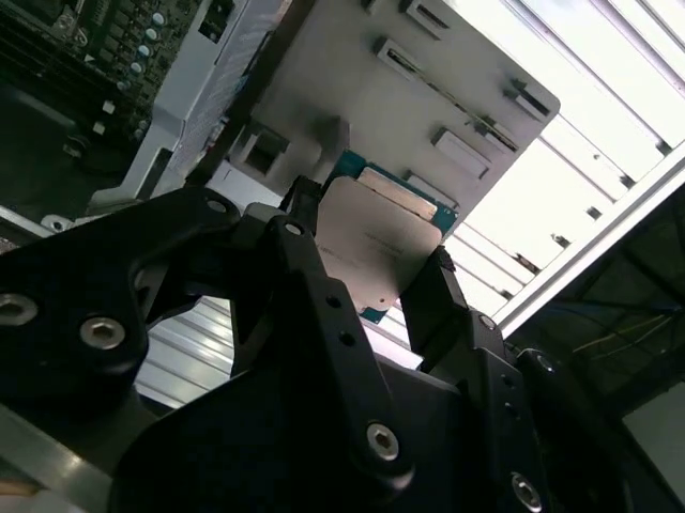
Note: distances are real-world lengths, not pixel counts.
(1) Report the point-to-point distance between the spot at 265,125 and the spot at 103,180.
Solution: 14 centimetres
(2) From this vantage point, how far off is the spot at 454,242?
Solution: 43 centimetres
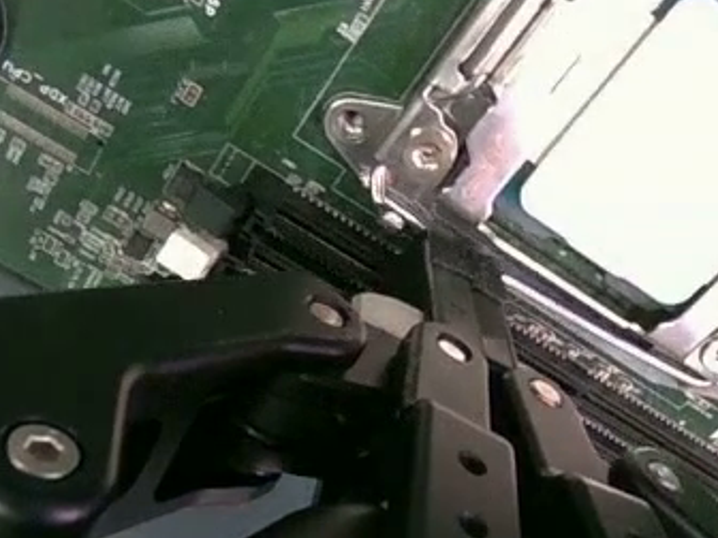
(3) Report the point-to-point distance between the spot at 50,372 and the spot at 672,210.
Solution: 11 centimetres
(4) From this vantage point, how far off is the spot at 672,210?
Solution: 14 centimetres
